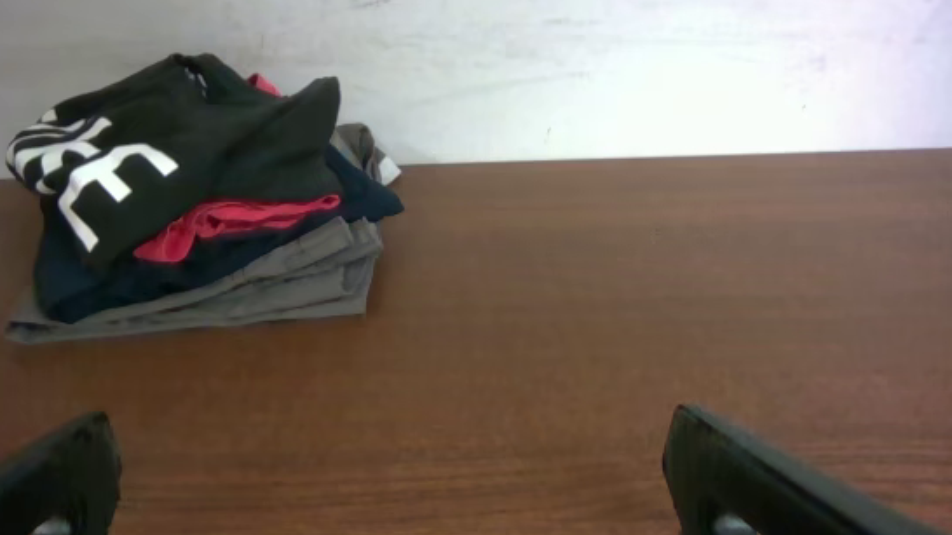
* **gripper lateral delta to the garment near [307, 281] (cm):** left by 6.3
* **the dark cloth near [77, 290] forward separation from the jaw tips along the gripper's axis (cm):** 25.0
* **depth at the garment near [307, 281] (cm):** 40.1
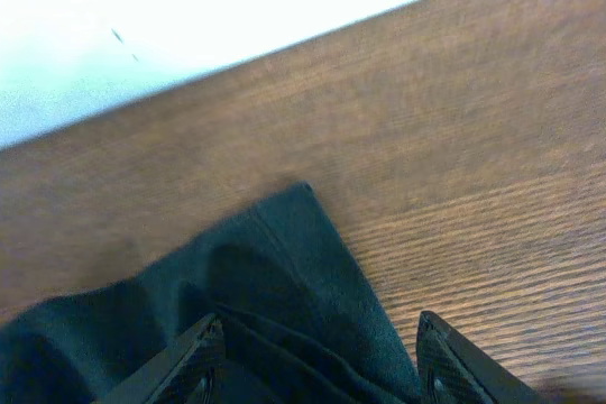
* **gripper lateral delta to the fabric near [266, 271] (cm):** left by 2.0
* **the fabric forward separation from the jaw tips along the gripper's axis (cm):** 3.9
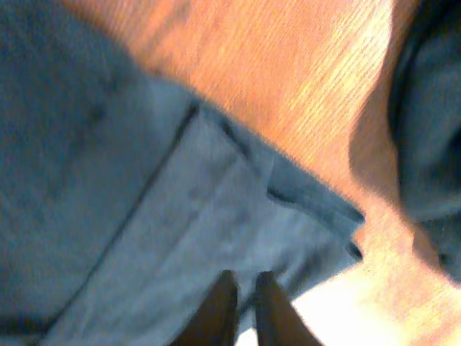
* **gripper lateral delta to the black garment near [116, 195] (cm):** left by 9.0
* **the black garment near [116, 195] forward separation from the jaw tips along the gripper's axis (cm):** 11.8
